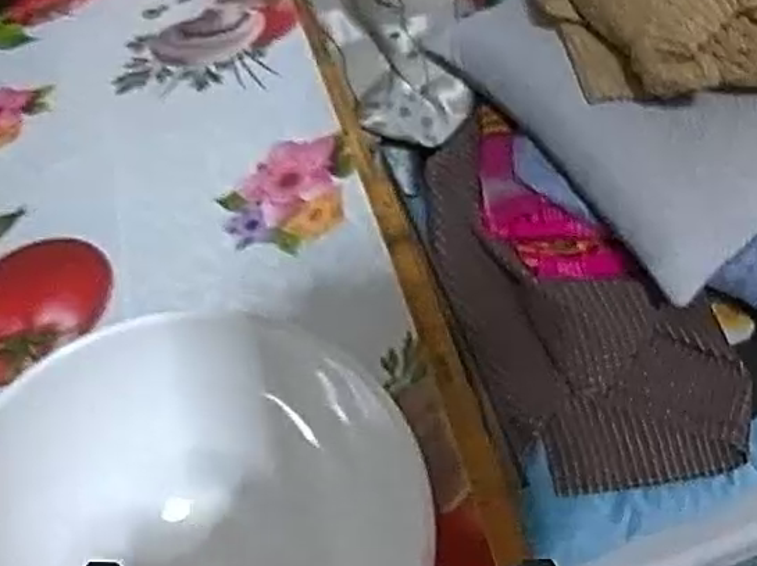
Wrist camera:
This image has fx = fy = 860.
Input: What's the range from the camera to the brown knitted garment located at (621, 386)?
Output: roughly 52.0cm
